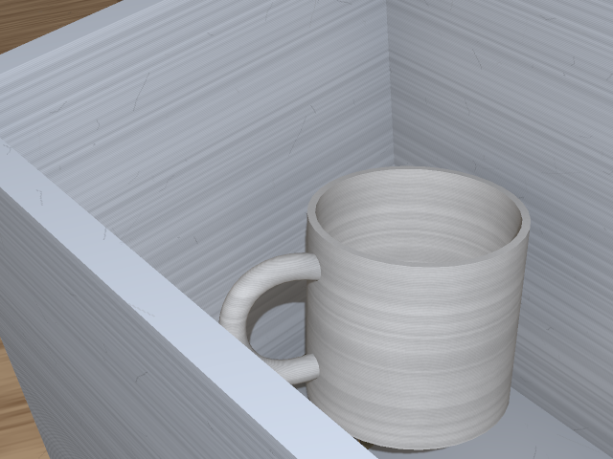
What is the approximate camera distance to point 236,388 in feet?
0.698

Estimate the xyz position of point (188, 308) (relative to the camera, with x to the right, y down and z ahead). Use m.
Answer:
(-0.026, 0.018, 0.232)

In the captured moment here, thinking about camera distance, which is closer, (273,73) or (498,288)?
(498,288)

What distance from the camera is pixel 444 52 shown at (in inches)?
15.99

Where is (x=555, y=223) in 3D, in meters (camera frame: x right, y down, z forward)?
(0.097, -0.002, 0.404)

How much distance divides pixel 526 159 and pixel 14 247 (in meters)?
0.200

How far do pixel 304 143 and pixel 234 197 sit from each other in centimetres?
3.8

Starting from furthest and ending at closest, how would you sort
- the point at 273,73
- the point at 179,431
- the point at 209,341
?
the point at 273,73, the point at 179,431, the point at 209,341

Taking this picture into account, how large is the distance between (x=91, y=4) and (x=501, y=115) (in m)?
0.520

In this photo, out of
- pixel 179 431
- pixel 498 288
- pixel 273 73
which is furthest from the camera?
pixel 273 73

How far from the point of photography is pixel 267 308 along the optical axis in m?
0.460

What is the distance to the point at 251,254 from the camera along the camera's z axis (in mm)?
436

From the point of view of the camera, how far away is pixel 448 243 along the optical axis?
0.426 meters

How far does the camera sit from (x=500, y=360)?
0.380 m

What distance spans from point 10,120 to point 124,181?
0.054 m

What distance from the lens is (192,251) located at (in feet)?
1.352

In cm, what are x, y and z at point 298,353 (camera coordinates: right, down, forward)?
(-0.4, 5.9, 49.0)

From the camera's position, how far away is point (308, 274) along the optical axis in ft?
1.213

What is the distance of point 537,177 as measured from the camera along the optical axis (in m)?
0.399

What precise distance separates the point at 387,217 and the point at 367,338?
74mm

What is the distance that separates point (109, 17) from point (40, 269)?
100 mm

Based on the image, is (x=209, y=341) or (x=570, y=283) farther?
(x=570, y=283)
